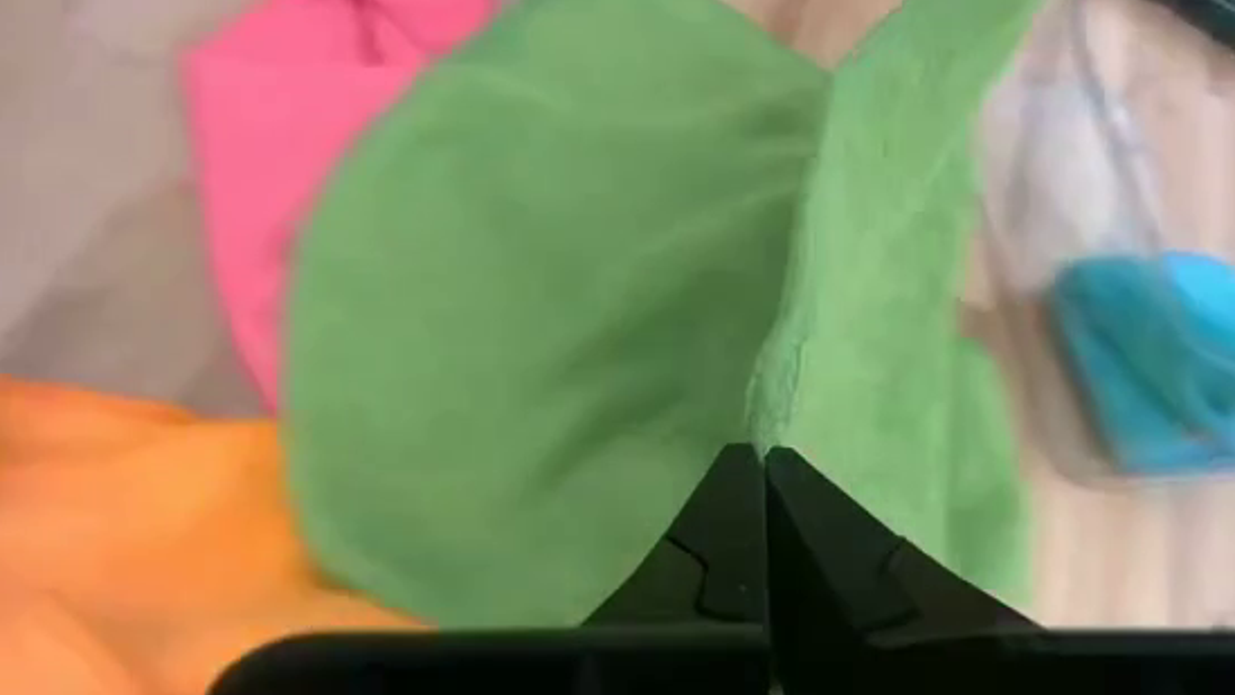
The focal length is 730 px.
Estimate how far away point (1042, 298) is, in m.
0.361
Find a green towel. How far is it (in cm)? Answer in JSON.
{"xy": [541, 264], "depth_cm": 25.4}
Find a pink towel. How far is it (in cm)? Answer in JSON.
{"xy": [307, 66], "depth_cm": 25.0}
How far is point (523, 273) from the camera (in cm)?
25.1
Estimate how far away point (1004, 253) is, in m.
0.363
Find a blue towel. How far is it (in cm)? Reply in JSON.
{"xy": [1186, 369], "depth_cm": 30.2}
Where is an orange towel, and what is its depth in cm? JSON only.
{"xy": [151, 567], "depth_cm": 19.1}
